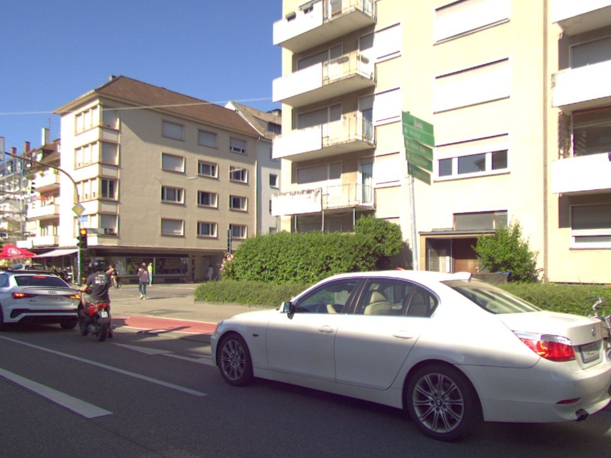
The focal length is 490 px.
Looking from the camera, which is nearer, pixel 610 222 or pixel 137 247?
pixel 610 222

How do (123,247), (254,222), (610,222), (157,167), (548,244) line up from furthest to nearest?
1. (254,222)
2. (157,167)
3. (123,247)
4. (548,244)
5. (610,222)

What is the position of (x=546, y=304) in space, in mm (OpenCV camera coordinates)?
(2216, 671, 4498)

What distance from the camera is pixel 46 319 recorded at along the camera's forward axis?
11592mm

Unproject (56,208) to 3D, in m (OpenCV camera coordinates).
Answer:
(-22.84, -1.82, 45.73)

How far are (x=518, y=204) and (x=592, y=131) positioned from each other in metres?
5.12

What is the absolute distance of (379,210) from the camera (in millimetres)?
21878

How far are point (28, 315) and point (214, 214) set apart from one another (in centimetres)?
3572

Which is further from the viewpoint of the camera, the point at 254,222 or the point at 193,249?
the point at 254,222

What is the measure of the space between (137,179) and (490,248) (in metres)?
32.1

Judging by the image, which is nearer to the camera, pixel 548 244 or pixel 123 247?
pixel 548 244

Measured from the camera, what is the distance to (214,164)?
4721 centimetres

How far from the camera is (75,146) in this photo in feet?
136

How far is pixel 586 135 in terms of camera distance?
20506 millimetres

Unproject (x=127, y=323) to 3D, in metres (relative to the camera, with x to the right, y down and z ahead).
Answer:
(-4.88, 2.52, 13.45)

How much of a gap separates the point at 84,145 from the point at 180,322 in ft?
106

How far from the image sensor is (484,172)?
18.8m

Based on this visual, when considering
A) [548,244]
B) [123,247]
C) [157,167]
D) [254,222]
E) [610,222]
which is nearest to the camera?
[610,222]

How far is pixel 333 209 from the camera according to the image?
22766mm

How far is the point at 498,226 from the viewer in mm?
16865

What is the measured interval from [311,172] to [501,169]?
376 inches

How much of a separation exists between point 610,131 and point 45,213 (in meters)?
45.3

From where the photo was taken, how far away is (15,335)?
1044 centimetres
